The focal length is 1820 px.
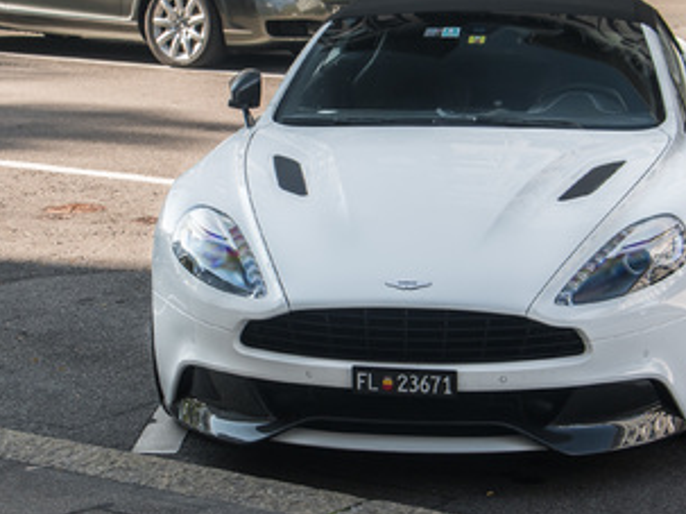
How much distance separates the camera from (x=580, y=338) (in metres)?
5.65

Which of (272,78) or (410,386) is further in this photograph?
(272,78)

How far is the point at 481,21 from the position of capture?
24.7ft

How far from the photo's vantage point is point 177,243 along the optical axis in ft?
20.5

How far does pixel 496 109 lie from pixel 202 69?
8.92 metres

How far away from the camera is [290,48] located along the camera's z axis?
55.7 feet

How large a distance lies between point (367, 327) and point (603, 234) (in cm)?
87

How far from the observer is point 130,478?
5.85 m

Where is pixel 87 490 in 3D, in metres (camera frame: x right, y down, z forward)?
(-0.80, 0.73, 5.73)

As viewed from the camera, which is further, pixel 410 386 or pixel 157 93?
pixel 157 93

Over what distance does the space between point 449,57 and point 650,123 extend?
2.95 ft

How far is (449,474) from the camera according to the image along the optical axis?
6024mm

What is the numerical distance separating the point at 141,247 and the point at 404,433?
12.4 ft

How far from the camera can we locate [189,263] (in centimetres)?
613

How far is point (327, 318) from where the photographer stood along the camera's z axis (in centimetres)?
570

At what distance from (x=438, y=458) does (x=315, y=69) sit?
213 cm

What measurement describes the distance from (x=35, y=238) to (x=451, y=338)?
427cm

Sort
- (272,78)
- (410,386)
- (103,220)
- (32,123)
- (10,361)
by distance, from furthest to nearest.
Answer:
(272,78) → (32,123) → (103,220) → (10,361) → (410,386)

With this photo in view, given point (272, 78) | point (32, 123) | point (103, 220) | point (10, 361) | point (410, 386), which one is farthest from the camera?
point (272, 78)

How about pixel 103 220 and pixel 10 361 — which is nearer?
pixel 10 361

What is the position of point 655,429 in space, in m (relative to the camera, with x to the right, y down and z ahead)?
(1.00, 0.55, 5.83)

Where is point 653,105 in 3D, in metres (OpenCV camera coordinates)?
(1.22, -0.59, 7.12)

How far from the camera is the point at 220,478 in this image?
586cm
